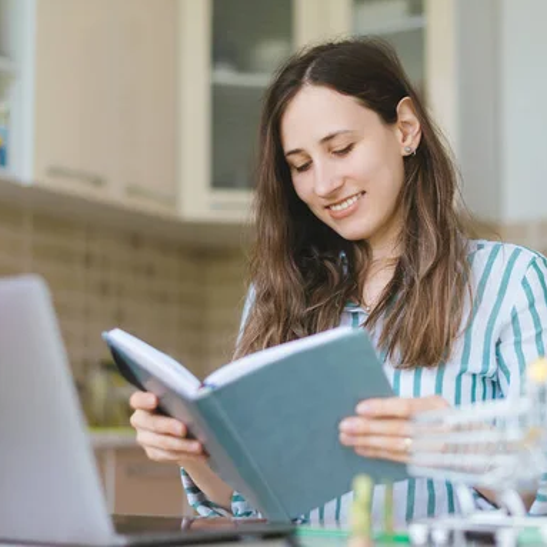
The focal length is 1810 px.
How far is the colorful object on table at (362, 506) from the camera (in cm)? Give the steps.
Edge pixels: (361, 474), (360, 546)
Physical size ≈ 6.1 cm
Size in pixels = √((361 - 360)² + (546 - 474)²) = 72 px
Distance = focal length · physical size / size in pixels = 1810 · 6.1 / 72 = 153.3 cm
